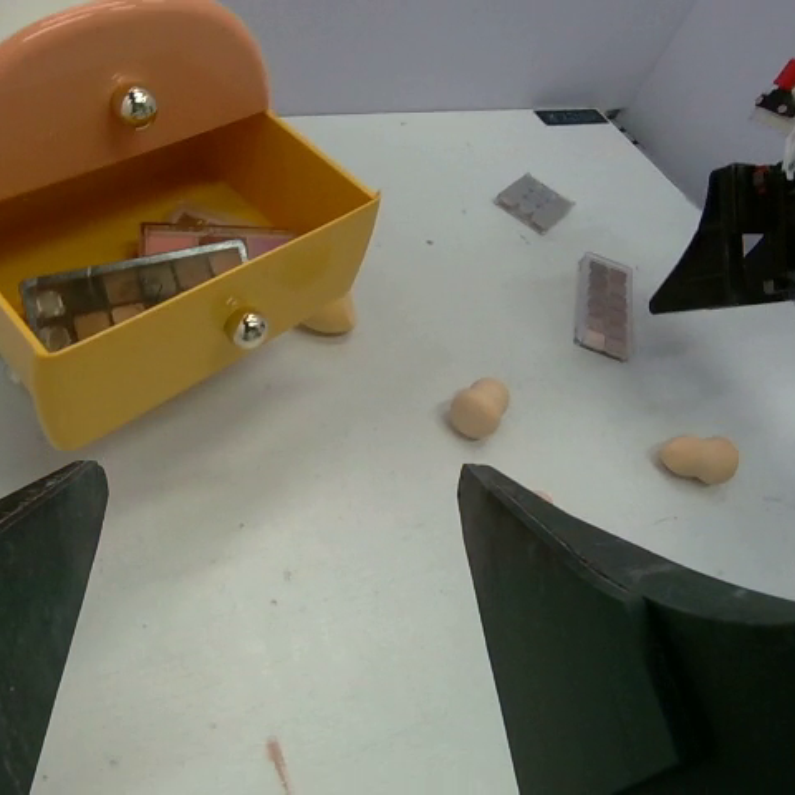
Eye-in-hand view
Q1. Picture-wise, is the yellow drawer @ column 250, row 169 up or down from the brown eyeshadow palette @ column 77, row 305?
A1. up

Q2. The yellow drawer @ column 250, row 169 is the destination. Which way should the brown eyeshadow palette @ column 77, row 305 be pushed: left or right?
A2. right

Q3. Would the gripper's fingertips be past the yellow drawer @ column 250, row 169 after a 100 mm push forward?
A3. no

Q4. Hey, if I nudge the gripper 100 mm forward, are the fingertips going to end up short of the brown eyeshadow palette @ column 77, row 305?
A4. yes

